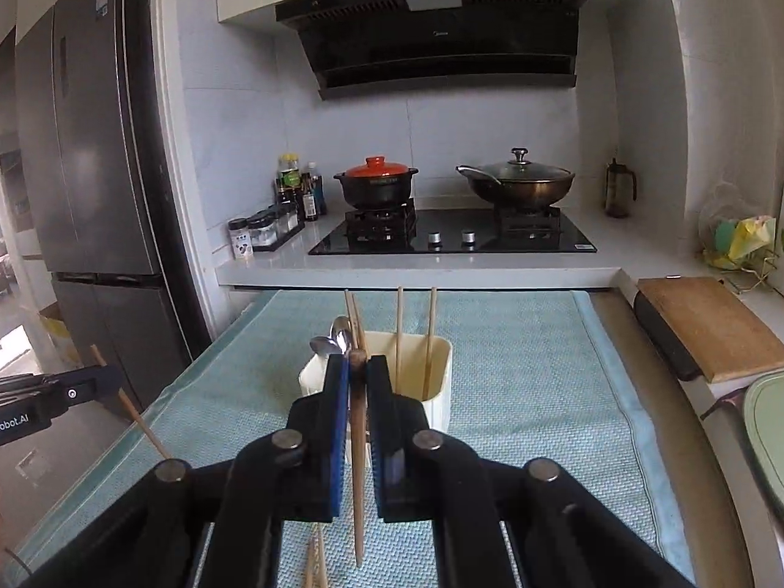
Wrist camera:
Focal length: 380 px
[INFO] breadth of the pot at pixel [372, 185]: 208 mm.
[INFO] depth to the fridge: 945 mm.
